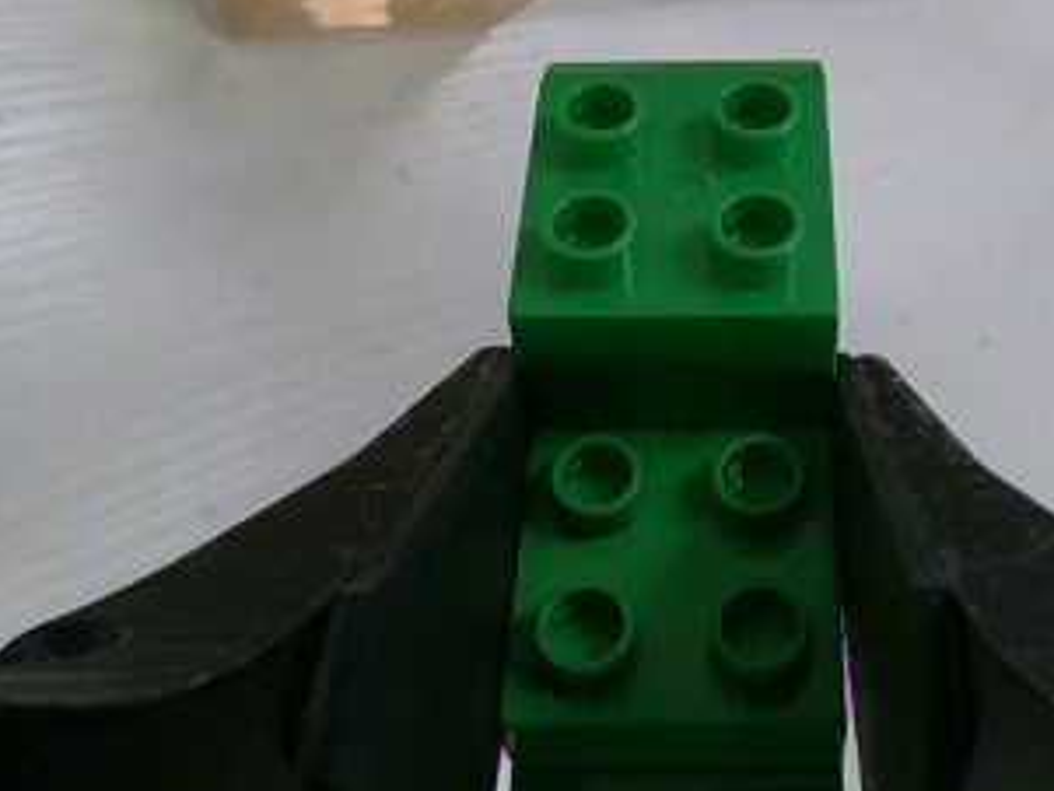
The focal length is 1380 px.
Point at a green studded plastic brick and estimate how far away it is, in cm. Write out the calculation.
Location: (677, 554)
Edge pixels: (674, 435), (674, 764)
Size in pixels = 764 − 435 = 329 px
Actual size ≈ 3.1 cm
Depth = focal length × actual size ÷ size in pixels = 1380 × 3.1 ÷ 329 = 13.0 cm
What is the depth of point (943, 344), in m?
0.422
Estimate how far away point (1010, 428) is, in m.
0.432
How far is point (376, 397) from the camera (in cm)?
30.9
